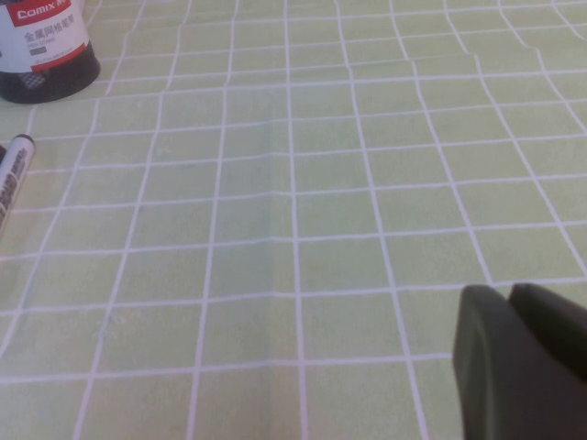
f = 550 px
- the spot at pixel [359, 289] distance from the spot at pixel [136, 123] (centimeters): 22
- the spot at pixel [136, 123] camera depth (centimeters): 41
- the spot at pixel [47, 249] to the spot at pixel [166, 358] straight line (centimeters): 11
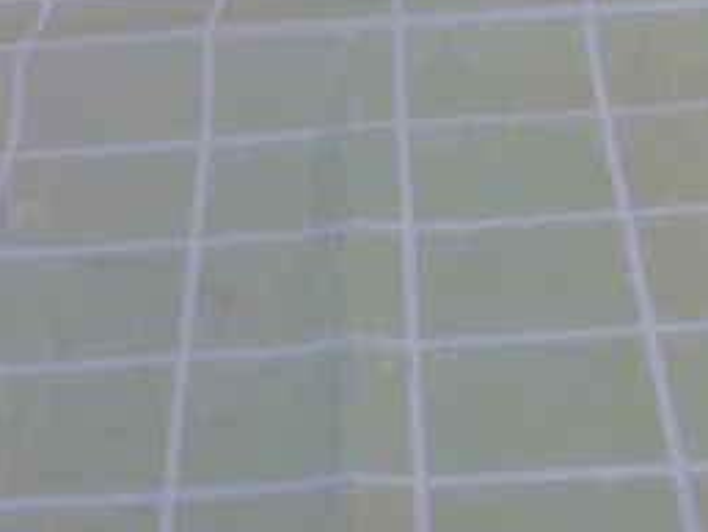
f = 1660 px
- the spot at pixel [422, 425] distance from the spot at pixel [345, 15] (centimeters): 16
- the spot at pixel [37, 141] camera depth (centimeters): 41
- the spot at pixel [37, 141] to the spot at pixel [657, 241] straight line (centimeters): 15
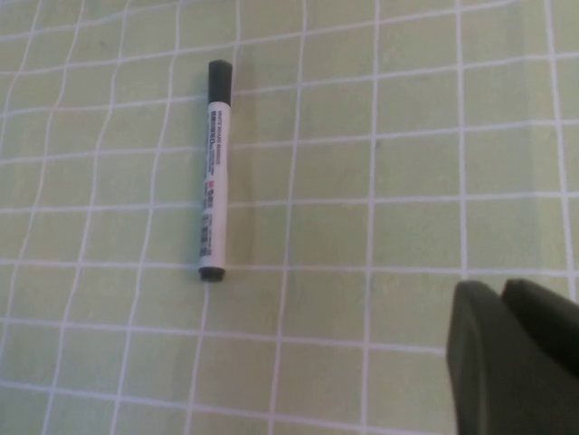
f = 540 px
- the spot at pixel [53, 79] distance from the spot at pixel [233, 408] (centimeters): 29
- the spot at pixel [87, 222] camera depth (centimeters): 37
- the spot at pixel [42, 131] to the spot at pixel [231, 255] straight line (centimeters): 19
